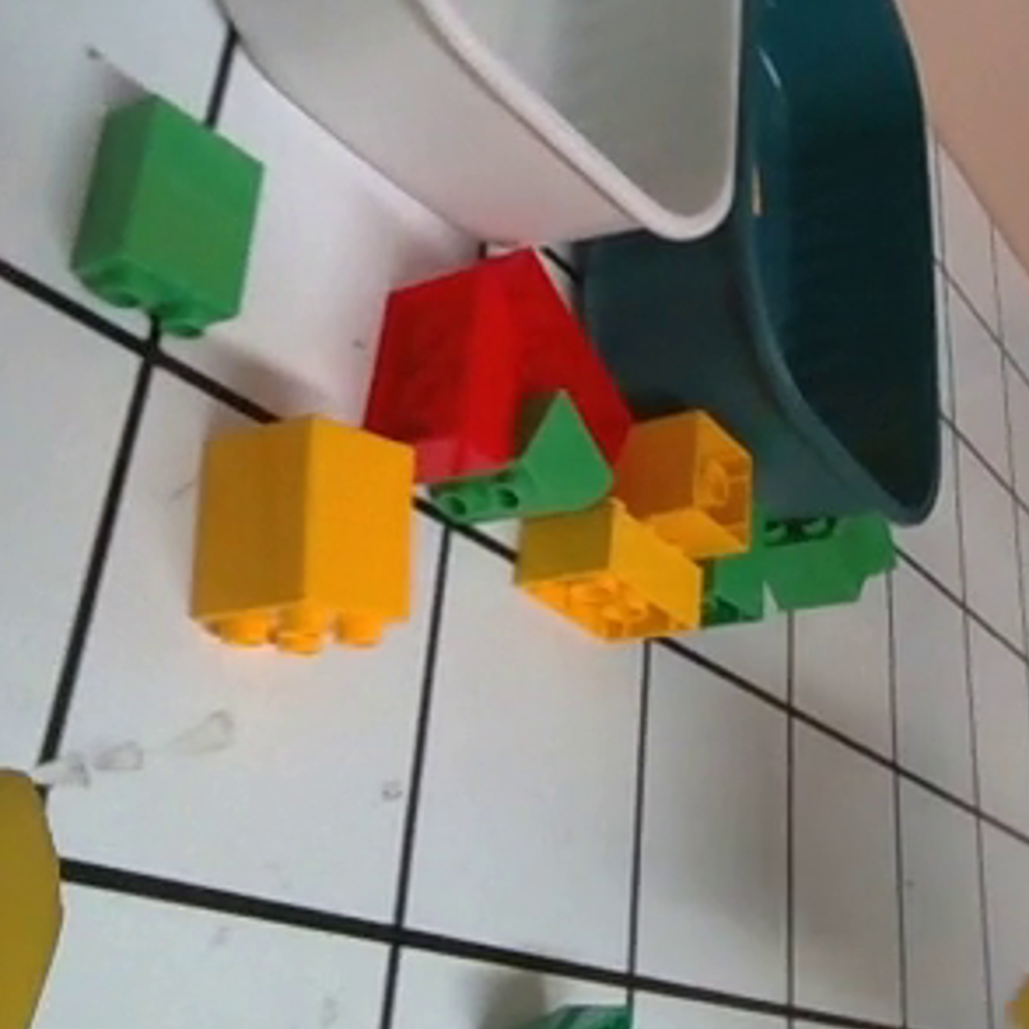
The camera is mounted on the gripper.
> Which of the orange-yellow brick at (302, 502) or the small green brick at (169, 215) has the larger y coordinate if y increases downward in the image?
the orange-yellow brick
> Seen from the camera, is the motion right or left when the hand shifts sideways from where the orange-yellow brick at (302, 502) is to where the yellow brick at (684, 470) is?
right
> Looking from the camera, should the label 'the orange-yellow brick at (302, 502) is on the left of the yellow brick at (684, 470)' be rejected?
no
